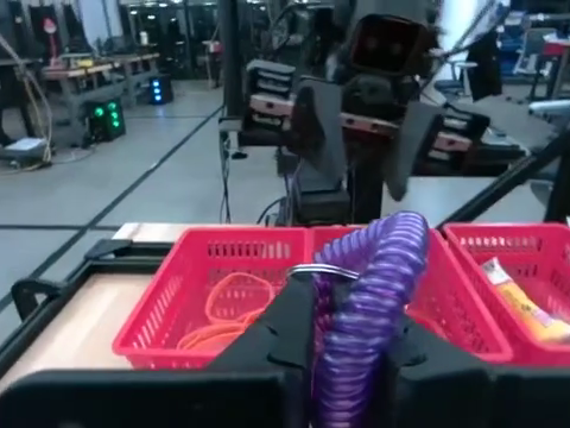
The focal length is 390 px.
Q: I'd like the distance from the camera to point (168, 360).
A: 213 millimeters
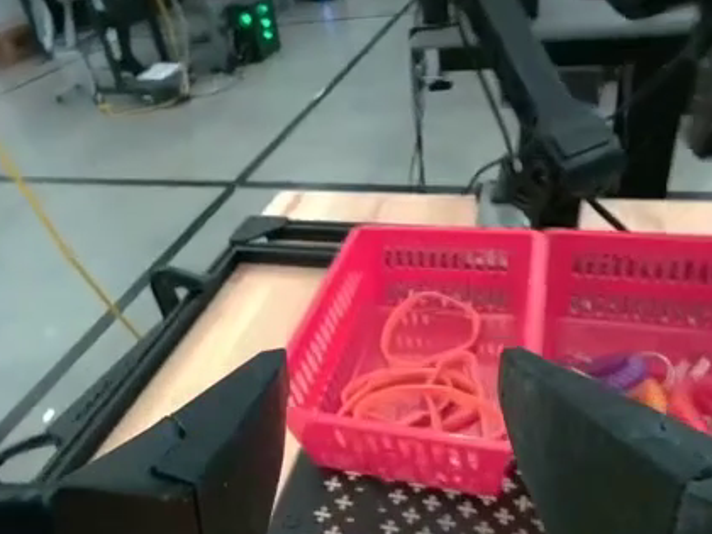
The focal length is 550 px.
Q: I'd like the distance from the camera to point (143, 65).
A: 4464 millimeters
